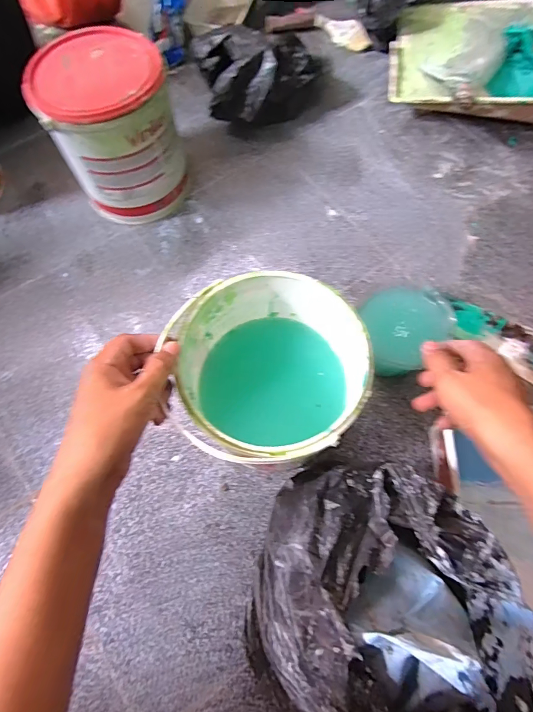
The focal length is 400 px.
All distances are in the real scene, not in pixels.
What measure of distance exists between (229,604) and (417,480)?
0.265 m

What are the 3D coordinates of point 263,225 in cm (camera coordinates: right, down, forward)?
(-0.4, -21.5, 66.1)

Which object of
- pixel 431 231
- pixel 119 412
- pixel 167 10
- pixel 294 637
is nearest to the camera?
pixel 119 412

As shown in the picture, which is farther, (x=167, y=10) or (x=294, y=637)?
(x=167, y=10)

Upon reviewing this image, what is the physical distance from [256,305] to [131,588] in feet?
1.192

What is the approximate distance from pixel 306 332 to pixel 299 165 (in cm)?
38.0

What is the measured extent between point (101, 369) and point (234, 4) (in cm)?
94.9

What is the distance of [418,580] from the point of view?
0.400 m

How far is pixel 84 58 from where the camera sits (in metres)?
0.523

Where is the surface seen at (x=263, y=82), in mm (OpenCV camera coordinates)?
(-5, -457, 669)

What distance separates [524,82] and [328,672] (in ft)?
2.934

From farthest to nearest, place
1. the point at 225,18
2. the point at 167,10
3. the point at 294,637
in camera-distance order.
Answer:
the point at 225,18 → the point at 167,10 → the point at 294,637

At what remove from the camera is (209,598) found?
18.33 inches

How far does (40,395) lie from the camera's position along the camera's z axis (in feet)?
1.848

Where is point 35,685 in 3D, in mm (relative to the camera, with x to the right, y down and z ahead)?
(-148, 211, 256)

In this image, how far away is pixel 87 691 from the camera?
0.434 metres

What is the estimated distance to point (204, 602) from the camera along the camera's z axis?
18.27 inches

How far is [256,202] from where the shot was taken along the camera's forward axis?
26.55 inches

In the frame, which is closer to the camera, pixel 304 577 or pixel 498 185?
pixel 304 577

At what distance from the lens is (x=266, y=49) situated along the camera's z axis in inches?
25.61

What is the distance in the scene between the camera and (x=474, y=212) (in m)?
0.657

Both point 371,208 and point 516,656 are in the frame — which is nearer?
point 516,656

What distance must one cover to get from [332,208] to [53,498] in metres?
0.584
